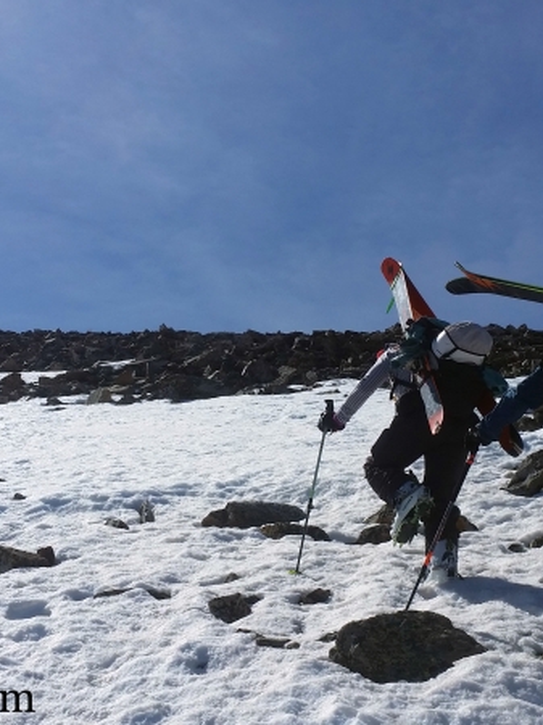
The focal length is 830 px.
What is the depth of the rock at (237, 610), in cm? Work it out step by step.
Edge pixels: (208, 609), (261, 598)
True span ≈ 40.5 cm
Apparent span = √((261 − 208)² + (609 − 598)²) = 54 px
Depth = focal length × true span / apparent span = 830 × 40.5 / 54 = 622.5 cm
